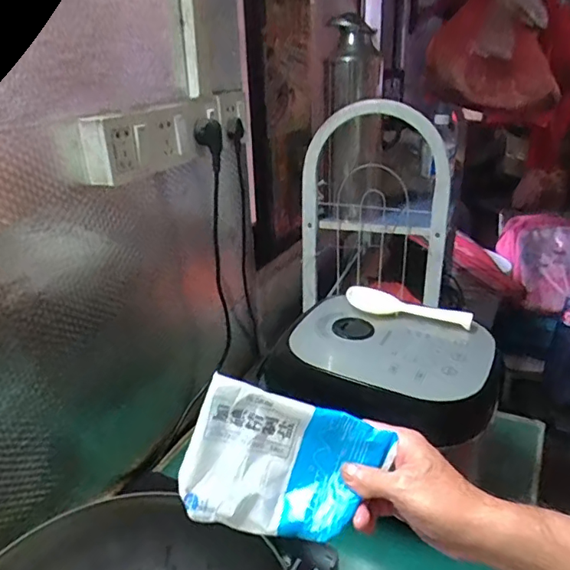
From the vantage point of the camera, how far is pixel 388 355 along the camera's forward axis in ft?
2.45

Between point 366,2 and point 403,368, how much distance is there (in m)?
1.88

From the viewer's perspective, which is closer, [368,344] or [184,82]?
[368,344]

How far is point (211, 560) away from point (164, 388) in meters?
0.40

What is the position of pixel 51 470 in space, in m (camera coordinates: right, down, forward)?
(-0.330, 0.263, 0.738)

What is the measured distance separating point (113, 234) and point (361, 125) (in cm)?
59.6

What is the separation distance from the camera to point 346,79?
3.604 feet

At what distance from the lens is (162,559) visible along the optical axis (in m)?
0.61

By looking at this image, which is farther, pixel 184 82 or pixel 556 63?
pixel 556 63

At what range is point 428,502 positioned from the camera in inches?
15.25

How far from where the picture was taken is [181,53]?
0.85m

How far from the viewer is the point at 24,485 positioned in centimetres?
70.1

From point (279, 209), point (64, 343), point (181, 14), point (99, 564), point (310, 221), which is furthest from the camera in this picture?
point (279, 209)

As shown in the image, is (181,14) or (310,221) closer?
(181,14)

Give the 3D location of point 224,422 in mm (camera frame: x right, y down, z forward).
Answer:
(-50, 115, 436)

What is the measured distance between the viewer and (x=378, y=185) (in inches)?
44.02

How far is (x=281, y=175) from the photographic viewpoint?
1265 mm

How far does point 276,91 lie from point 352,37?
0.21 meters

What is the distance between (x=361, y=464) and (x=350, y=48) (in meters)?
0.90

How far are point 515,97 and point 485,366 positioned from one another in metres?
0.86

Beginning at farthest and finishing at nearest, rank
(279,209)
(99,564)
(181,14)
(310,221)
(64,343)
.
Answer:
(279,209) > (310,221) > (181,14) > (64,343) > (99,564)

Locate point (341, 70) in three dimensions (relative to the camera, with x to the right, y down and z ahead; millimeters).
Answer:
(118, -450, 1092)

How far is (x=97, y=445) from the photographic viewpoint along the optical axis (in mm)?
827
